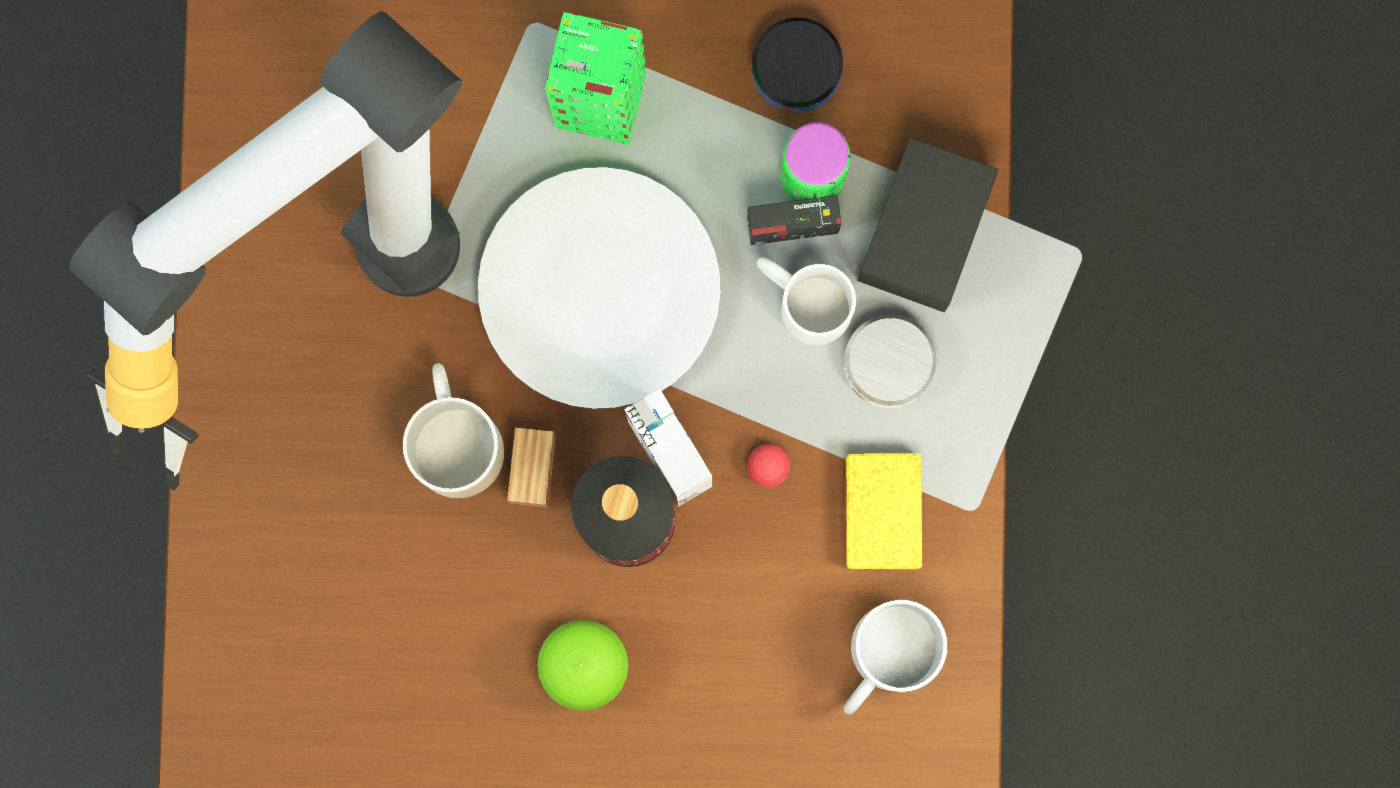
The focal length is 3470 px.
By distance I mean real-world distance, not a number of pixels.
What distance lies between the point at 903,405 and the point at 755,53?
1.167ft

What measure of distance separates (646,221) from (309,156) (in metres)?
0.649

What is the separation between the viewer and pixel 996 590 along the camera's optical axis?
3226 millimetres

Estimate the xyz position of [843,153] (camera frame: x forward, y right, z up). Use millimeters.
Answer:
(3116, 129, 216)

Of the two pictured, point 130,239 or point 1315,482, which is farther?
point 1315,482

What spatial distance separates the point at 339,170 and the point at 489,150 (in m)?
0.142

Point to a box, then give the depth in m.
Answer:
(596, 78), 3.045 m

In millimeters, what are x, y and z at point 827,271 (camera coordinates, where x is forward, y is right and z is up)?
(3189, 117, 112)

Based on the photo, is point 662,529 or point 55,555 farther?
point 55,555

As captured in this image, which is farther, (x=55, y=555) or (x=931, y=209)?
(x=55, y=555)

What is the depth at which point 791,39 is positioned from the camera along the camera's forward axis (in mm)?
3235

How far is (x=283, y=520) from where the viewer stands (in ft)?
10.609

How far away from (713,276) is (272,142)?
26.35 inches

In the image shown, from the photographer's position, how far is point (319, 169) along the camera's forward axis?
265.8 centimetres

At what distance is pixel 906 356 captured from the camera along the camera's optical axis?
3209 millimetres

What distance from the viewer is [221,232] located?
8.865ft

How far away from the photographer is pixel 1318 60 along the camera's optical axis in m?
4.165

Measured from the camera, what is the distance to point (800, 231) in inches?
125.95
